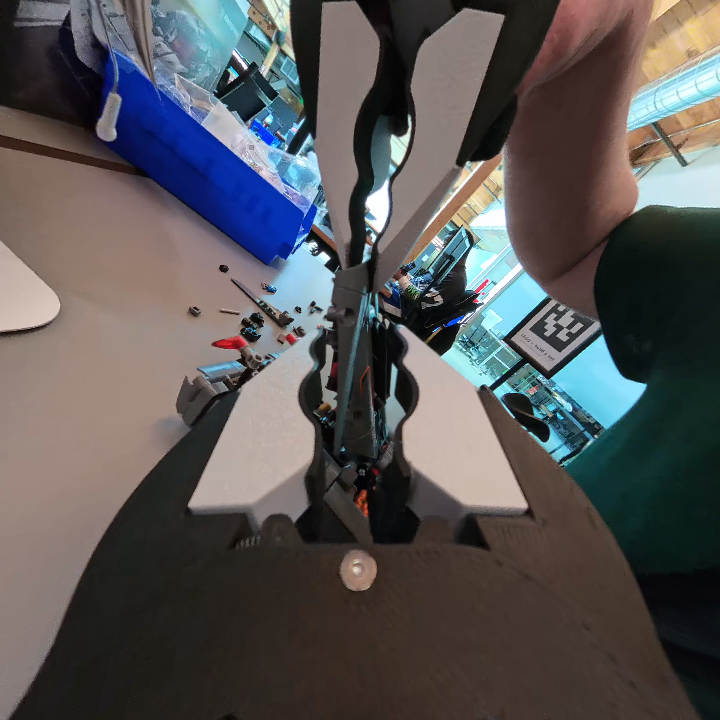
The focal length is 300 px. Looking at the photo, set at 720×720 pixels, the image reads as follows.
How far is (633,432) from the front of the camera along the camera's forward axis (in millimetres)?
233

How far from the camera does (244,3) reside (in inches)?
165.00

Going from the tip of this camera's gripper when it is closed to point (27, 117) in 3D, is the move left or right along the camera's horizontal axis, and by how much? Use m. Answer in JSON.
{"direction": "left", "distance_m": 0.355}

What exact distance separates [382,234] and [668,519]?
23.6 cm

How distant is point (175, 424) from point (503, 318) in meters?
4.57

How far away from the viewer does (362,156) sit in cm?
12.8

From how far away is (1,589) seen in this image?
3.91 inches

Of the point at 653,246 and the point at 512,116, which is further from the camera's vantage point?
the point at 653,246

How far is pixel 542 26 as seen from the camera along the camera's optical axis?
0.303 feet

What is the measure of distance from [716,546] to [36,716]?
0.26 metres

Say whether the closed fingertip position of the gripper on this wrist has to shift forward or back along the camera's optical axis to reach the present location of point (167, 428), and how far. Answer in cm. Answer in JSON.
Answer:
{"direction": "forward", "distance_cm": 2.6}

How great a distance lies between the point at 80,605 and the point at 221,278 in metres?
0.35

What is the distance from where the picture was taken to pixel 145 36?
0.540ft

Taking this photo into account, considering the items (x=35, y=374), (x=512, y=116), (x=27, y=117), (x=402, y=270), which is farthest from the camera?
(x=402, y=270)

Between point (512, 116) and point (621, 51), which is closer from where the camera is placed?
point (512, 116)

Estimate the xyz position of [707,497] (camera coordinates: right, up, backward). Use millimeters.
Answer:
(192, -76, -167)

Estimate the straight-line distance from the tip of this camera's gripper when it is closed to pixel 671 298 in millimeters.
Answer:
265

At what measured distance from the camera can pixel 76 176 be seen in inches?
11.96

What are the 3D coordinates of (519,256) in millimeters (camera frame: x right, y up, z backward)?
(171, 111, -325)

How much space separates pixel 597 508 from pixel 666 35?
4.28 m

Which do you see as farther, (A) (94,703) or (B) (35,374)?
(B) (35,374)

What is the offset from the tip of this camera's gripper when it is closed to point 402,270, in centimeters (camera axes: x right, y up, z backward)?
(31.5, 64.1, -206.5)

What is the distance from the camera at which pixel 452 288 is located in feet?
6.74

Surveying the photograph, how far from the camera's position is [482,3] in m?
0.10

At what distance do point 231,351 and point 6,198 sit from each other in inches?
7.39

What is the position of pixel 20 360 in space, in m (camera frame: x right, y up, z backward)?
(-0.170, 0.000, -0.151)

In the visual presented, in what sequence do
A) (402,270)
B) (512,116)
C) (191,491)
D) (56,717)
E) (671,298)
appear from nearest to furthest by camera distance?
(56,717) < (191,491) < (512,116) < (671,298) < (402,270)
